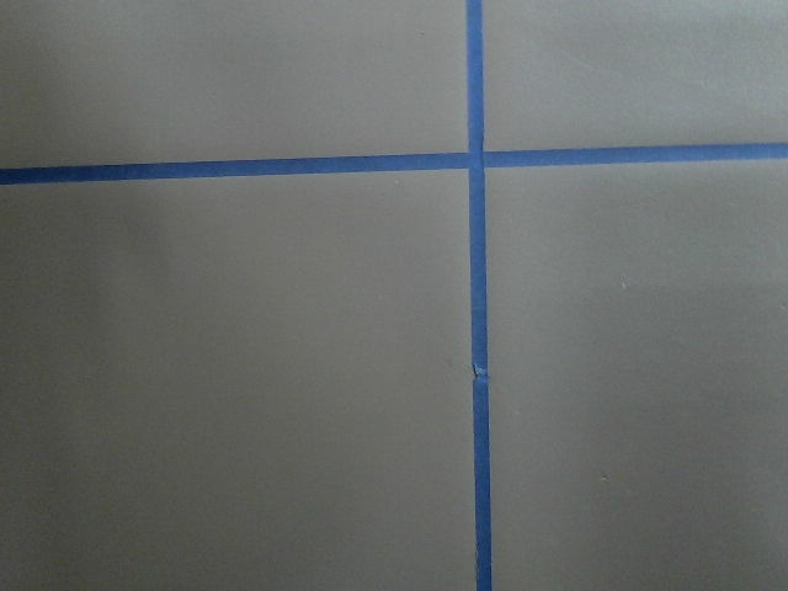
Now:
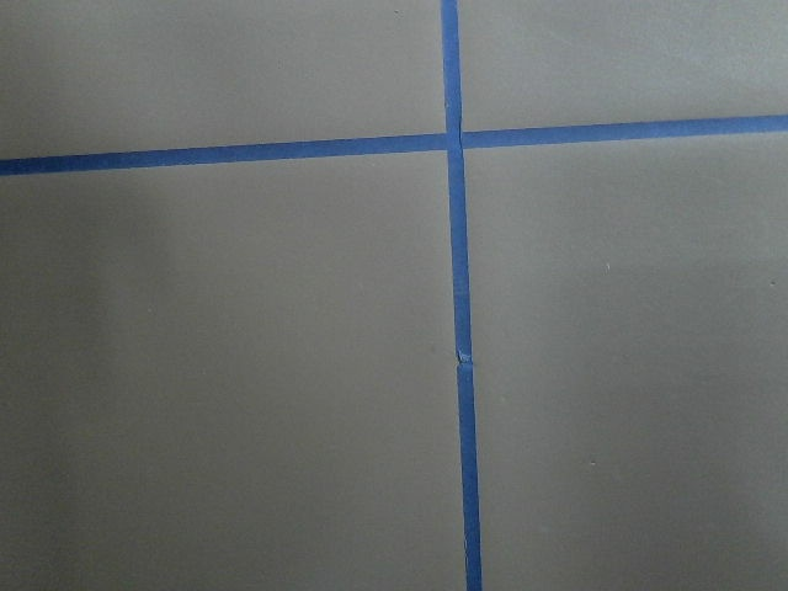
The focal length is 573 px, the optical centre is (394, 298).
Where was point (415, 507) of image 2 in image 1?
[429, 518]
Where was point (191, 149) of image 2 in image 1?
[216, 162]
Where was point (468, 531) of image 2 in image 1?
[480, 542]
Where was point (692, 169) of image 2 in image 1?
[707, 193]
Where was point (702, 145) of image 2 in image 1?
[717, 170]
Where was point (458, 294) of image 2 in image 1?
[476, 310]
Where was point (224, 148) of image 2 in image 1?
[249, 161]
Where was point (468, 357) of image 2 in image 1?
[484, 371]
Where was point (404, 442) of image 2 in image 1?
[419, 454]
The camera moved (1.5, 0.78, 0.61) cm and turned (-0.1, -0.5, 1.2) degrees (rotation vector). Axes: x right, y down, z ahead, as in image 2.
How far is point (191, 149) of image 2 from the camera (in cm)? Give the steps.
In image 1: (216, 162)
Lens distortion: small
Without the rotation = (216, 162) rotated by (0.1, 0.5, -1.2) degrees = (219, 165)
Shift in x = 219 - 191 = 28 px
Pixels from centre = 219 - 394 = -175 px
Depth = (focal length · move right - pixels from centre · move ahead) / shift = (573 · 1.5 - (-175) · 0.61) / 28 = (859.5 - (-106.75)) / 28 = 966.25 / 28 = 34.5 cm
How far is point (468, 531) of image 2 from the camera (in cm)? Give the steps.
In image 1: (480, 542)
Lens distortion: small
Without the rotation = (480, 542) rotated by (0.1, 0.5, -1.2) degrees = (490, 539)
Shift in x = 490 - 468 = 22 px
Pixels from centre = 490 - 394 = 96 px
Depth = (focal length · move right - pixels from centre · move ahead) / shift = (573 · 1.5 - 96 · 0.61) / 22 = (859.5 - 58.56) / 22 = 800.94 / 22 = 36.4 cm
